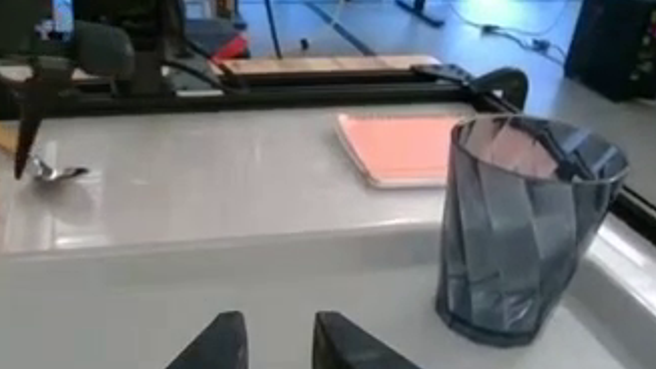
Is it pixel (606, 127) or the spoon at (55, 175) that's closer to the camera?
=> The spoon at (55, 175).
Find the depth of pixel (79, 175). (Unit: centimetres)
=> Around 51.6 centimetres.
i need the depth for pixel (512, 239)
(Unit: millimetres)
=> Around 347 millimetres.
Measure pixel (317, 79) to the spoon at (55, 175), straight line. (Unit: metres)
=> Around 0.329 metres.
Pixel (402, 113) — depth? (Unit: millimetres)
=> Around 706 millimetres.
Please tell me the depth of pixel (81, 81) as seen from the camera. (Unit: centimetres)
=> Around 66.6 centimetres.
